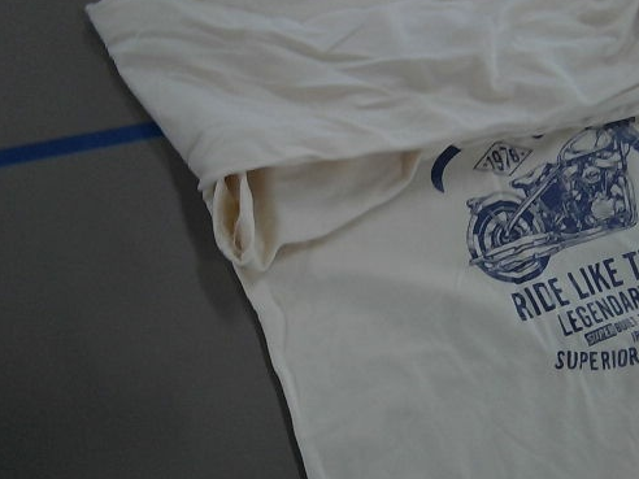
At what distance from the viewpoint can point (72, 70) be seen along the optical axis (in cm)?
34.0

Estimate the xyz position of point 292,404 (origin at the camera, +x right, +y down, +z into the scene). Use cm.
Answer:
(-1.3, 8.3, 30.2)

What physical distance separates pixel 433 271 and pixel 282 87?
0.451 feet

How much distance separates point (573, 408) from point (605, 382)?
0.081 ft

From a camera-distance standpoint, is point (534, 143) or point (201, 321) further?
point (534, 143)

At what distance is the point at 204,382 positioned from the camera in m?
0.302

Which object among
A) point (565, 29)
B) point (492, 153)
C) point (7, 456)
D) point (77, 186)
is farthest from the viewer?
point (565, 29)

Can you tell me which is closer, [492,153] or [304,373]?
[304,373]

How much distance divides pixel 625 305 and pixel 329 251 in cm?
17.0

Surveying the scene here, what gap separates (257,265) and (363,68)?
13.4 cm

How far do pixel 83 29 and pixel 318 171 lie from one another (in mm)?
157

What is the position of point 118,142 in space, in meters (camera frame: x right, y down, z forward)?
(-0.109, -0.053, 0.332)

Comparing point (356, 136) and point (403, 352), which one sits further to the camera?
point (356, 136)

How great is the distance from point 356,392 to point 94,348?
0.133m

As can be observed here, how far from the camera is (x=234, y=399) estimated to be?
302 mm

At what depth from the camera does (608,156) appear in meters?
0.369

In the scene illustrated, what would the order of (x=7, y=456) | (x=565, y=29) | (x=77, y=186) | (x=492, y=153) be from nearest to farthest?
1. (x=7, y=456)
2. (x=77, y=186)
3. (x=492, y=153)
4. (x=565, y=29)

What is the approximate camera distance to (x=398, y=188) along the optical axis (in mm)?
335

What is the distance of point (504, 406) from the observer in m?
0.308

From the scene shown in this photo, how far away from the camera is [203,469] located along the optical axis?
290 millimetres

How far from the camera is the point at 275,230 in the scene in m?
0.322

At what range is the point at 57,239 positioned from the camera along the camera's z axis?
1.023ft

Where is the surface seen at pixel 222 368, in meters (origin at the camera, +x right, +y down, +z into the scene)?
(-0.049, 0.065, 0.306)
